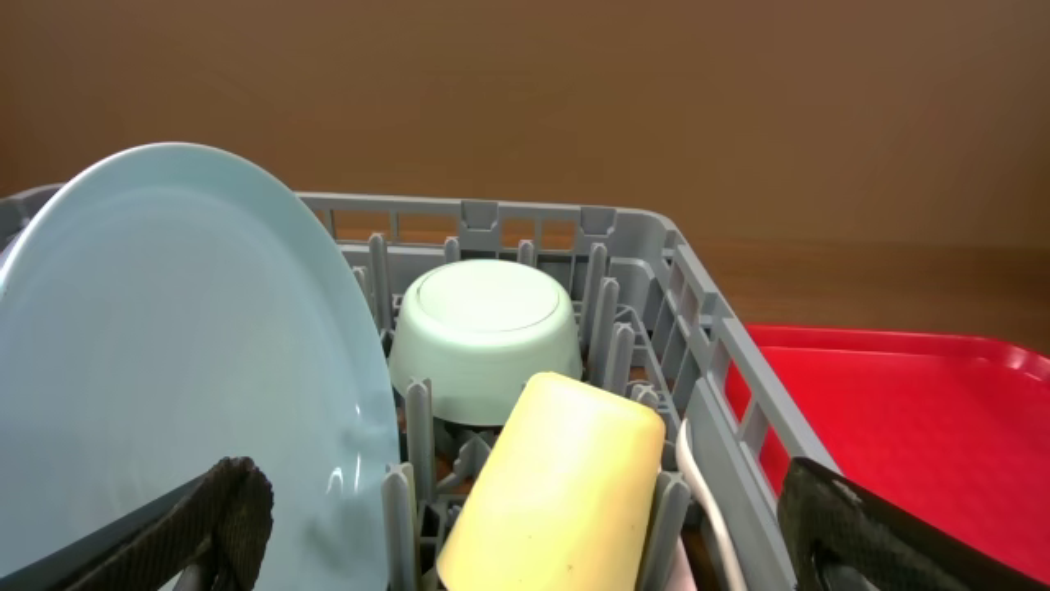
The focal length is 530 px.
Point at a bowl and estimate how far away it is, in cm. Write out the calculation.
Pixel: (486, 320)
Opposite edges: (394, 342), (578, 342)
Size in pixels = 578 - 394 = 184 px
Actual size ≈ 10.2 cm
Distance = focal length * actual size / size in pixels = 530 * 10.2 / 184 = 29.4 cm
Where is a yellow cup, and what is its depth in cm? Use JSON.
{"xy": [548, 532], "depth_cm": 17.0}
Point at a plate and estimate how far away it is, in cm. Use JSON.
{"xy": [191, 352], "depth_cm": 16.4}
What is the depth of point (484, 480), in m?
0.195
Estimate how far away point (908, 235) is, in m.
0.650
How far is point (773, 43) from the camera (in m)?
0.531
